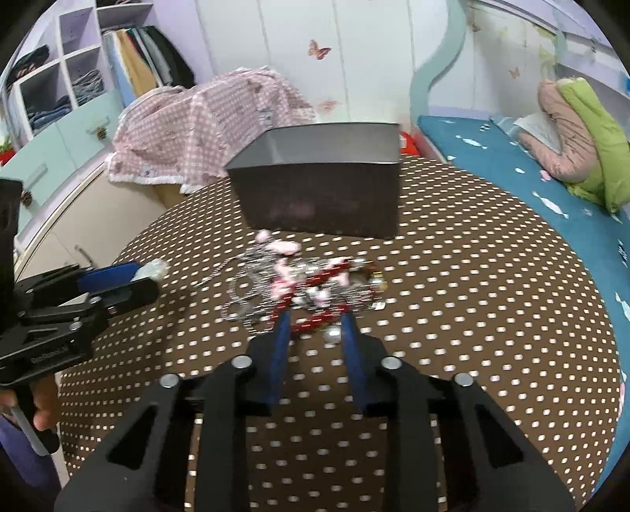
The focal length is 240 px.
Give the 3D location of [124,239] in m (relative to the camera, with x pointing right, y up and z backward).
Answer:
(-0.751, 0.069, -0.748)

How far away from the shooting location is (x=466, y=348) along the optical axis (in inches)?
4.73

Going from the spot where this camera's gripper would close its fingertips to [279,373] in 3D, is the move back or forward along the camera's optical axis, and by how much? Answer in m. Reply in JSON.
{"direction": "back", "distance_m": 0.049}

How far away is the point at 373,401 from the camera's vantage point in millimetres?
62

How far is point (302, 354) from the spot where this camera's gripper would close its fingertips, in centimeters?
2.7

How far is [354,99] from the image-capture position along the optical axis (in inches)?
46.19

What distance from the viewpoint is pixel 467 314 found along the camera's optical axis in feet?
0.44

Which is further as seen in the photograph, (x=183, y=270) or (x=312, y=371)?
(x=183, y=270)

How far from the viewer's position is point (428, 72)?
3.109 feet

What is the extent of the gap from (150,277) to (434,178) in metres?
0.29

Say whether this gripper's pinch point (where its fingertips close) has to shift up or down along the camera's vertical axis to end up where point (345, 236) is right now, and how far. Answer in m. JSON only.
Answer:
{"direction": "up", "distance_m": 0.054}

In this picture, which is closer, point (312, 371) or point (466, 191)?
point (312, 371)

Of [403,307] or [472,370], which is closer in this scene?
[472,370]

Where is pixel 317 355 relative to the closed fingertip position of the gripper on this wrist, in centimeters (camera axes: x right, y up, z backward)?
(0.1, -2.3, -0.9)

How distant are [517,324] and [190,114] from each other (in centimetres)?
85.6

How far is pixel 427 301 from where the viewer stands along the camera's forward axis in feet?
0.49

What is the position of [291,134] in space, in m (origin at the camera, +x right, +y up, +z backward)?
(-0.022, 0.121, -0.219)

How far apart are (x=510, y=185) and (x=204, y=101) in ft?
3.54

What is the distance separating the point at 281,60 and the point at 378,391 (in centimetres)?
149.4

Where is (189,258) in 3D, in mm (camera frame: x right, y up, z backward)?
(-125, -2, -221)

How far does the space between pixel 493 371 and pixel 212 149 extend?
0.82m

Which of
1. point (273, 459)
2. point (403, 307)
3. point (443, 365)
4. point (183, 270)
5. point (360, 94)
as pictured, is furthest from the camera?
point (360, 94)

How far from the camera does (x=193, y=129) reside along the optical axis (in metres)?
0.61

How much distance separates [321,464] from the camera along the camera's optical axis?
93 mm

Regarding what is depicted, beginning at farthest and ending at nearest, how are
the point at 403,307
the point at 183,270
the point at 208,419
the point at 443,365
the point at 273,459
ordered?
1. the point at 183,270
2. the point at 403,307
3. the point at 443,365
4. the point at 273,459
5. the point at 208,419

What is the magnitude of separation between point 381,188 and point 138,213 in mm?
1032

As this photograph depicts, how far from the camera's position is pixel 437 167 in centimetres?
25.8
